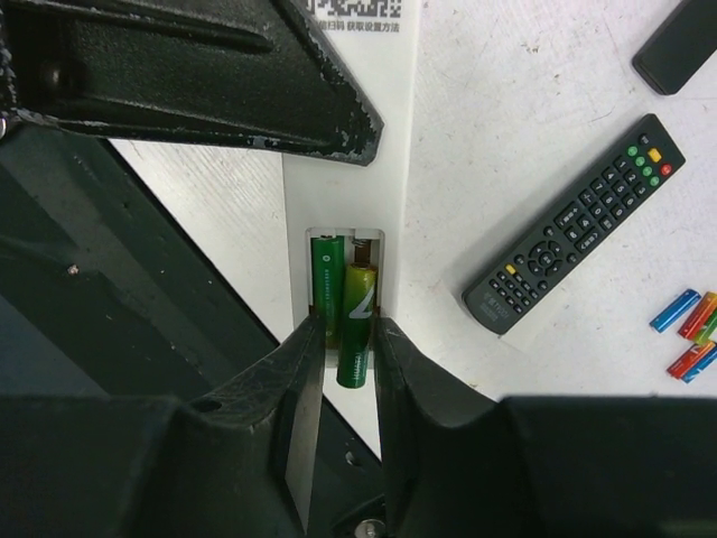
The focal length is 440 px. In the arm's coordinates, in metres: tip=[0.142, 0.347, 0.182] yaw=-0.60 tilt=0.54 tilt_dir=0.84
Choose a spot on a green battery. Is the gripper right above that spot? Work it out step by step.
Green battery: pixel (360, 286)
Spot straight below the gripper: (347, 322)
Error right in the image ≈ 0.004 m
Error up in the image ≈ 0.016 m
Image right, in the arm's axes = (cos(yaw), sin(yaw)) = (cos(-0.60), sin(-0.60)) = (0.825, -0.565)
Image up, in the arm's axes = (-sin(yaw), cos(yaw)) = (0.565, 0.825)
Move = error right · image right + error up · image up = 0.004 · (0.825, -0.565) + 0.016 · (0.565, 0.825) = (0.012, 0.011) m
Target = tip + move = (0.142, 0.347) + (0.012, 0.011) = (0.154, 0.358) m
Distance to move = √(0.012² + 0.011²) = 0.016 m
Lined up (within 0.02 m)? 0.016 < 0.02, so yes
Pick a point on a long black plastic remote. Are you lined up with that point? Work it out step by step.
Long black plastic remote: pixel (643, 159)
Spot straight below the gripper: (347, 322)
Error right in the image ≈ 0.217 m
Error up in the image ≈ 0.041 m
Image right, in the arm's axes = (cos(yaw), sin(yaw)) = (cos(-0.60), sin(-0.60)) = (0.825, -0.565)
Image up, in the arm's axes = (-sin(yaw), cos(yaw)) = (0.565, 0.825)
Move = error right · image right + error up · image up = 0.217 · (0.825, -0.565) + 0.041 · (0.565, 0.825) = (0.202, -0.089) m
Target = tip + move = (0.142, 0.347) + (0.202, -0.089) = (0.344, 0.258) m
Distance to move = √(0.202² + (-0.089)²) = 0.221 m
Lined up (within 0.02 m)? 0.221 ≥ 0.02, so no
